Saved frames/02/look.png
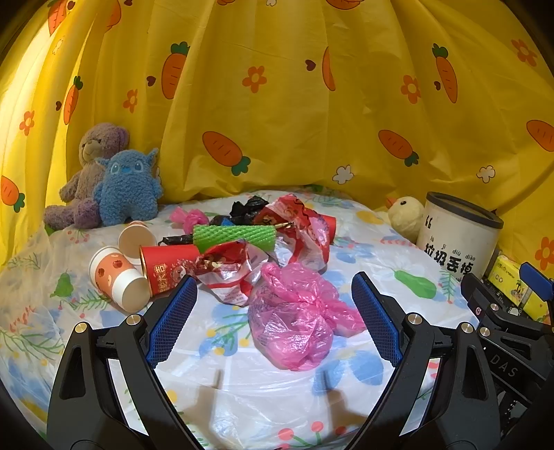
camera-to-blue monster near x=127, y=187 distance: 16.7in
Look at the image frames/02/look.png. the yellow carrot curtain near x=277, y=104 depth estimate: 19.1in
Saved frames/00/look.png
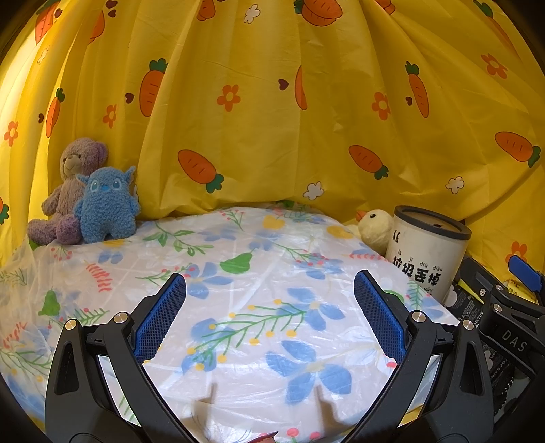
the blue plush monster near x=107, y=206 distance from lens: 15.9in
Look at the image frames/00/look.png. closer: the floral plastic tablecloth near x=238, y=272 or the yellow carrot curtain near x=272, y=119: the floral plastic tablecloth
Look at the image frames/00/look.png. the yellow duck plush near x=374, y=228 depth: 21.6in
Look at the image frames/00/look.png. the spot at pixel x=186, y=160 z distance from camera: 22.0in
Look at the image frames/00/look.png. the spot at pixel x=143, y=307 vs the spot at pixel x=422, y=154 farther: the spot at pixel x=422, y=154
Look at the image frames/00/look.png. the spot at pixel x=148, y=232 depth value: 18.8in
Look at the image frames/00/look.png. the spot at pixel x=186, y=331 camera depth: 9.0in
